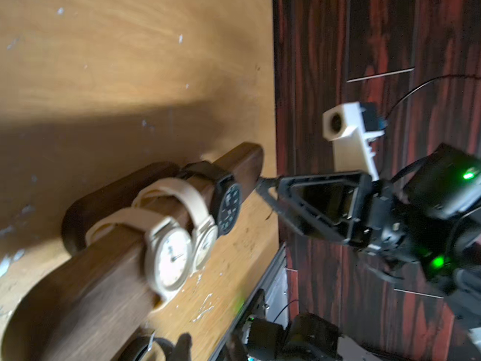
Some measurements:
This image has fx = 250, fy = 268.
If the black strap at (138,347) were nudged slightly rightward in the image, would it get farther sideways from the dark watch at (226,201)?
Options: yes | no

no

Cutting away the image from the top down, is the dark watch at (226,201) gone before the black strap at (138,347)?
Options: no | yes

yes

Starting at the black strap at (138,347) in the picture, which horizontal direction leads away from the dark watch at (226,201), left or right?
Options: left | right

left

To stretch a string straight from the camera to one object, which needs the longer string, the cream watch at (175,187) or the black strap at (138,347)?
Options: the black strap | the cream watch

the black strap

Viewing this photo on a small screen that starts at the top and scrolls down, which of the black strap at (138,347) or the dark watch at (226,201) comes into view last?
Options: the black strap | the dark watch

the black strap

